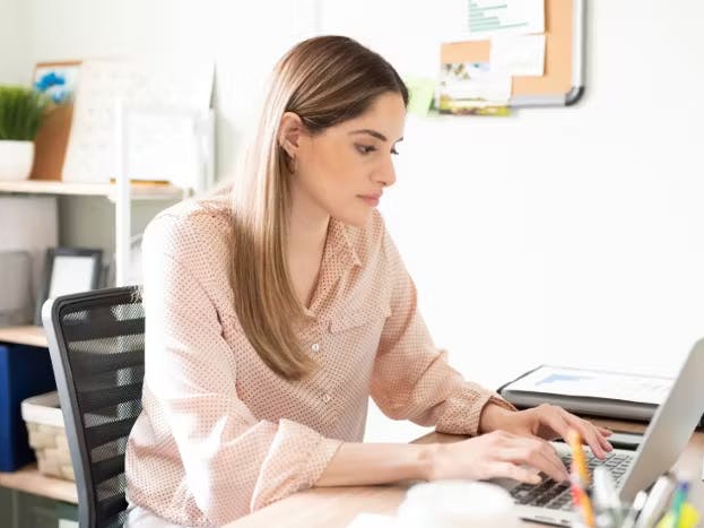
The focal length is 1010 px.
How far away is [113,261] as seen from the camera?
2.47 m

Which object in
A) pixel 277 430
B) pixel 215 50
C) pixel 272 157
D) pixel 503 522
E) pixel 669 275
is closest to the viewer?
pixel 503 522

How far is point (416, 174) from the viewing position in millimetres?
2247

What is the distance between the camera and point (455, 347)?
2.23 m

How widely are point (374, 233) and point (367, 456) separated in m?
0.53

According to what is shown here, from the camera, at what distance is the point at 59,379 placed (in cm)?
138

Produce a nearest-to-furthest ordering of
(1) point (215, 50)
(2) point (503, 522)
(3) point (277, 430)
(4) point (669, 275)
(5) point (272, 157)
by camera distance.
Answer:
(2) point (503, 522) → (3) point (277, 430) → (5) point (272, 157) → (4) point (669, 275) → (1) point (215, 50)

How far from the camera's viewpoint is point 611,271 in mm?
2031

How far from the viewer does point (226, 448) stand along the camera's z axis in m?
1.15

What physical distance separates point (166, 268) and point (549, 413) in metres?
0.55

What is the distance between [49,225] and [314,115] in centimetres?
152

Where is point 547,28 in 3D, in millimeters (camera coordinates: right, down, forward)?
(396, -477, 2038)

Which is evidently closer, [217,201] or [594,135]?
[217,201]

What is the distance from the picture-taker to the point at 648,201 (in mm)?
1980

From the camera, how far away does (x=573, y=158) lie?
2047 millimetres

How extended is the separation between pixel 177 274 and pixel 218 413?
0.20m

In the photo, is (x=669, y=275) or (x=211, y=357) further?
(x=669, y=275)

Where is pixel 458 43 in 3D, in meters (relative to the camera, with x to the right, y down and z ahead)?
(0.23, -0.47, 2.15)

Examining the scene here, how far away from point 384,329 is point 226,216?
1.12ft

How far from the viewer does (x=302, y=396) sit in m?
1.41

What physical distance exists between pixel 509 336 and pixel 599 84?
561 mm

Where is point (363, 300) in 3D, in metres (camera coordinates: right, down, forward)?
(0.02, 0.05, 1.51)
